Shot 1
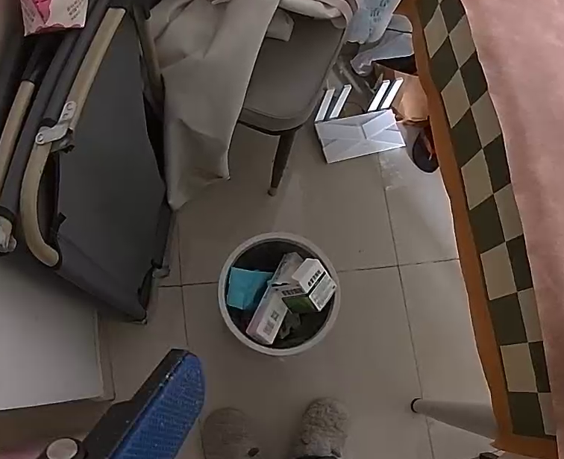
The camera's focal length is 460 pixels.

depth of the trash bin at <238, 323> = 91.4 cm
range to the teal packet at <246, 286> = 92.2 cm
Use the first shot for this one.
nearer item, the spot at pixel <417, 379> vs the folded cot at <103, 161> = the folded cot at <103, 161>
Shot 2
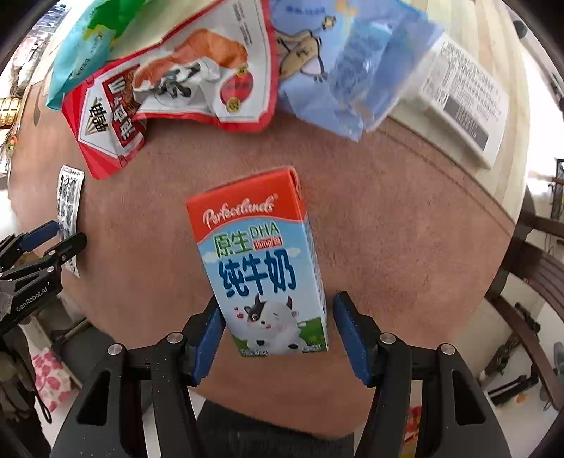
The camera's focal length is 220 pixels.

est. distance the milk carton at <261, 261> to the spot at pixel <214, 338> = 4.1 cm
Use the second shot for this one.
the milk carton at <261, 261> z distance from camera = 8.7 cm
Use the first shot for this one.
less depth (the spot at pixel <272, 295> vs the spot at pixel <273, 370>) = the spot at pixel <272, 295>
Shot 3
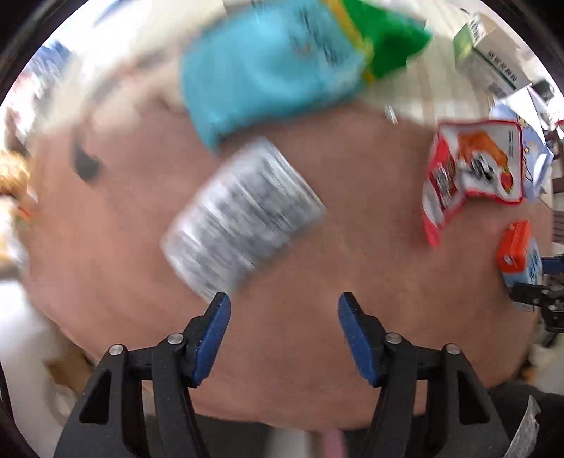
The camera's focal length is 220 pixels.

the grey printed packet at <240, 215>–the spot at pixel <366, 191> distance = 9.1 cm
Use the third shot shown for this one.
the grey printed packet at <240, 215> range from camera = 14.7 cm
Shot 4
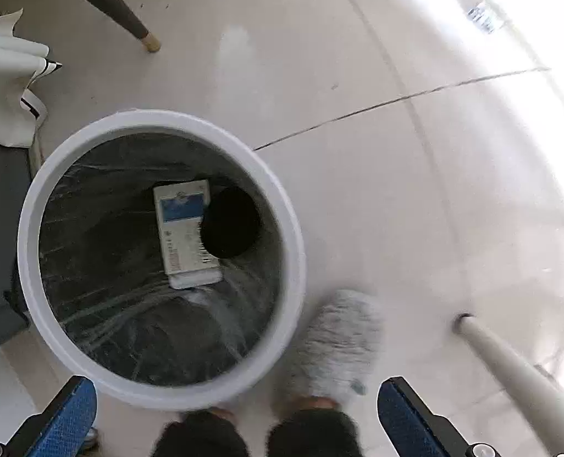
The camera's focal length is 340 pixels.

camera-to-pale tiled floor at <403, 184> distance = 47.6 cm
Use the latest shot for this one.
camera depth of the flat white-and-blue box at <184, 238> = 40.4 cm
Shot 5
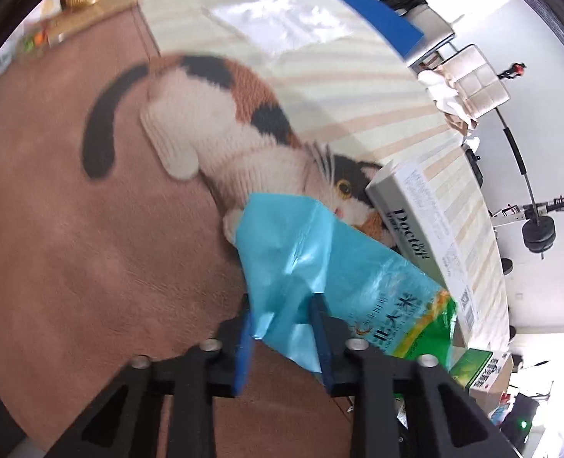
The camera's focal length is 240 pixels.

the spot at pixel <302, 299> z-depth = 11.6 cm
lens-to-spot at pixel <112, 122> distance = 14.5 cm
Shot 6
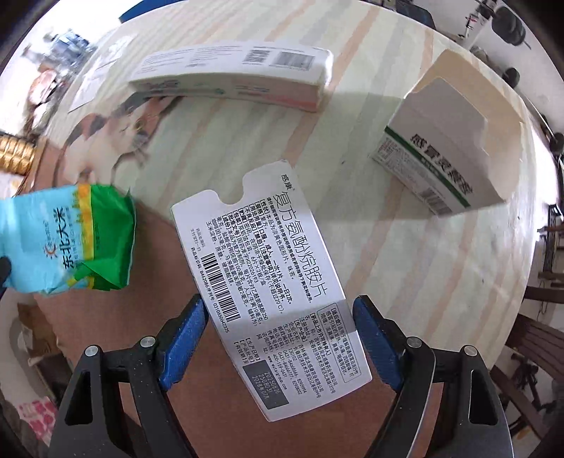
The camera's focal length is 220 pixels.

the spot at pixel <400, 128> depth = 9.3 cm
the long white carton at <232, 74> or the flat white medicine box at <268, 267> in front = the flat white medicine box
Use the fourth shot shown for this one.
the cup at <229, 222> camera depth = 38.4 cm
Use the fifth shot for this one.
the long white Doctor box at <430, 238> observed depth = 18.5 cm
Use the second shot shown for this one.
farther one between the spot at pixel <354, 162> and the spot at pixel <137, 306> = the spot at pixel <137, 306>
